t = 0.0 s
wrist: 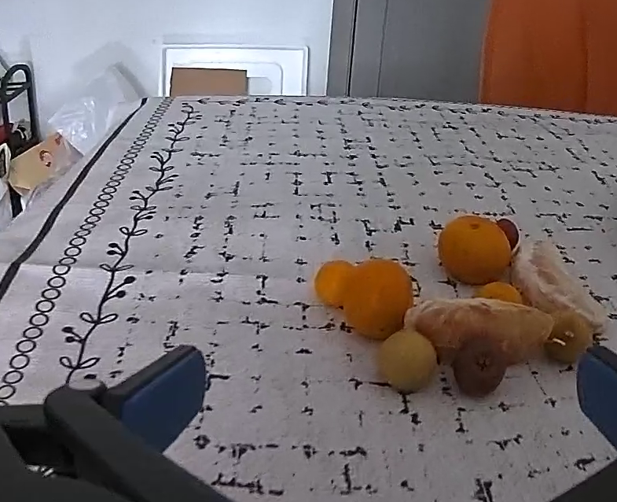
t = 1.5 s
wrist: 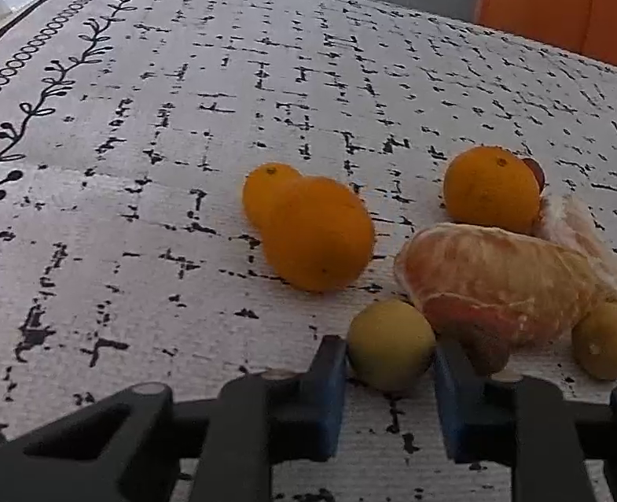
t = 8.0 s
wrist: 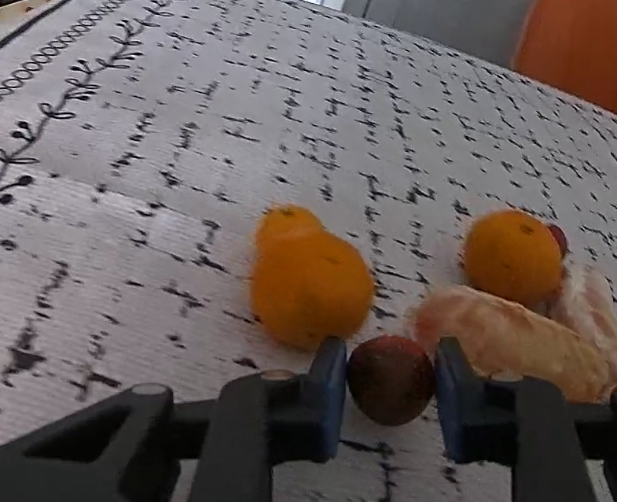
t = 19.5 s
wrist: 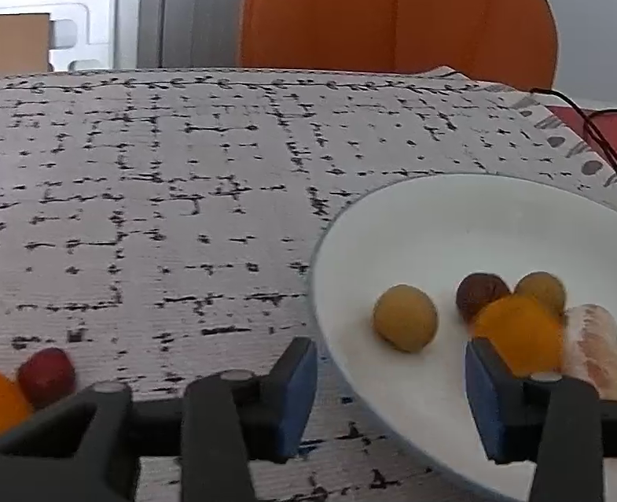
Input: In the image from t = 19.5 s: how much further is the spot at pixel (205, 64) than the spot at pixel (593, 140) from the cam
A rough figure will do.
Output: 120 centimetres behind.
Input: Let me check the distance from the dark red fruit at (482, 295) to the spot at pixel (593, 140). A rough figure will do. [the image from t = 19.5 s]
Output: roughly 29 centimetres
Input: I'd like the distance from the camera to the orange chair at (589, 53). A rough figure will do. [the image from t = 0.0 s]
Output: 88 centimetres from the camera.
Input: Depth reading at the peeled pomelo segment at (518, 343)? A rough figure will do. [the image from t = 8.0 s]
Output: It's about 17 centimetres away.
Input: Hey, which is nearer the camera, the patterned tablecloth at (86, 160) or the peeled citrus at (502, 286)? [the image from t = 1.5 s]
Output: The peeled citrus, I think.
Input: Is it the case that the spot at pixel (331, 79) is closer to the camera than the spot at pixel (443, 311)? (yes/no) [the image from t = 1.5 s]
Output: No.
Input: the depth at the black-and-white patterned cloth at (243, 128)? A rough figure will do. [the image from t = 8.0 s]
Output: It's about 27 centimetres away.
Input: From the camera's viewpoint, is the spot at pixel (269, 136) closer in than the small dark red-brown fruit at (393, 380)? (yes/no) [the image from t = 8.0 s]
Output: No.
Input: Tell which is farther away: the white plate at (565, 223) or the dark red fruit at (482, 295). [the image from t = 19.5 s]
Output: I'd go with the white plate.
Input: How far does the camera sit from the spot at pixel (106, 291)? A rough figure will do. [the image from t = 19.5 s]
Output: Somewhere near 25 centimetres.
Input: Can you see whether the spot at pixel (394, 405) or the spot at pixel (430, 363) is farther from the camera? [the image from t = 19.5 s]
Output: The spot at pixel (430, 363) is deeper.
